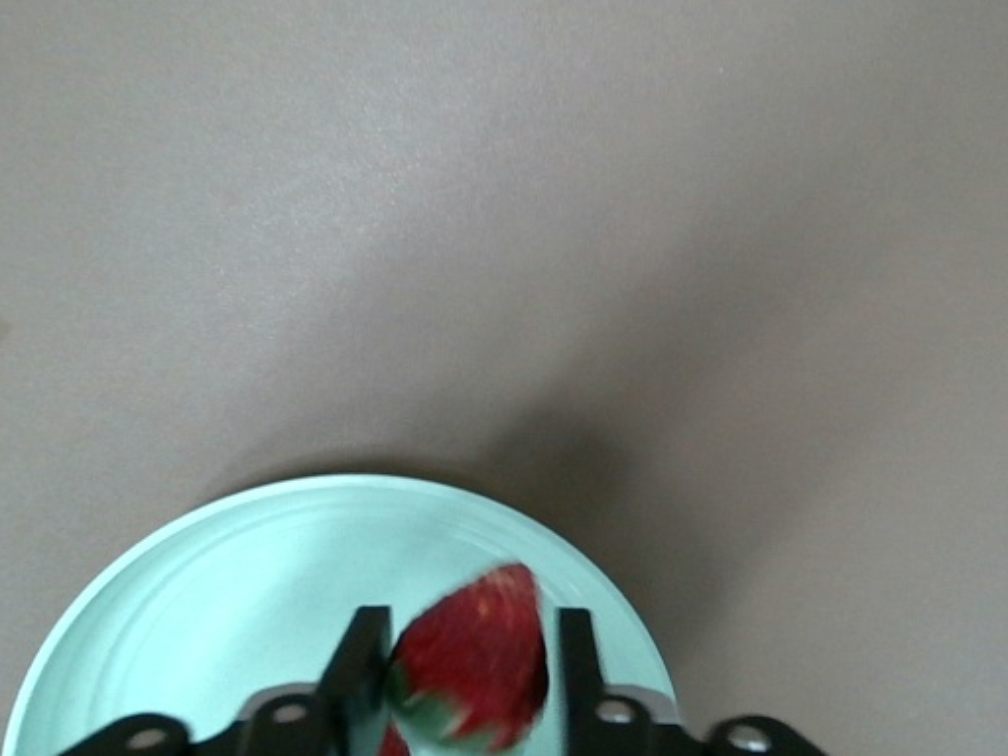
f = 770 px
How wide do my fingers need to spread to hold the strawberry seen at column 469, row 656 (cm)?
2.9 cm
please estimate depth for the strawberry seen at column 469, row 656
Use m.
0.137 m
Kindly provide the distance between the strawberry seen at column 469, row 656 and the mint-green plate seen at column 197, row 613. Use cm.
13.3 cm
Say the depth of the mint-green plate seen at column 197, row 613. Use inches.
9.1 in
